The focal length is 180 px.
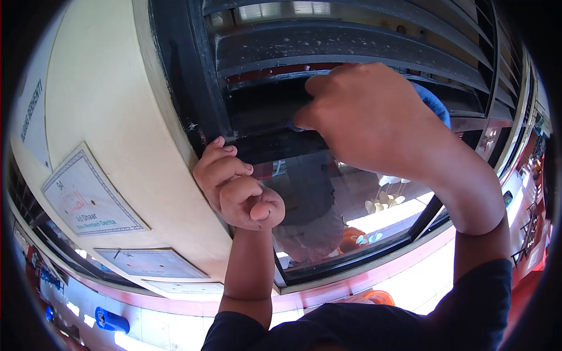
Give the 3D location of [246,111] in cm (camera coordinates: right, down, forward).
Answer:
(-4.4, -8.6, 21.3)

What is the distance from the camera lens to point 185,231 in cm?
24.9

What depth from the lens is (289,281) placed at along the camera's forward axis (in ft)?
2.36

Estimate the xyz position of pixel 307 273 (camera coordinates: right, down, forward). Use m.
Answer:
(0.118, 0.432, 0.744)

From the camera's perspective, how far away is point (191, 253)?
0.31 m

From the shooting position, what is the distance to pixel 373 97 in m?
0.10

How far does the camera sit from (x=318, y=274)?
74.6 centimetres

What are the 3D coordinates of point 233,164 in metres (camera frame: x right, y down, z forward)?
(-0.043, -0.013, 0.155)

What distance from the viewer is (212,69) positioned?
5.98 inches

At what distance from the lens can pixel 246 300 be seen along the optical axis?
0.27 m

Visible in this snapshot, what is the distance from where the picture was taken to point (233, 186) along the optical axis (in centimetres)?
14.6

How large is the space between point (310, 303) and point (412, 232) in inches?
57.58

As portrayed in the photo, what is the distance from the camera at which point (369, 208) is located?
570 millimetres
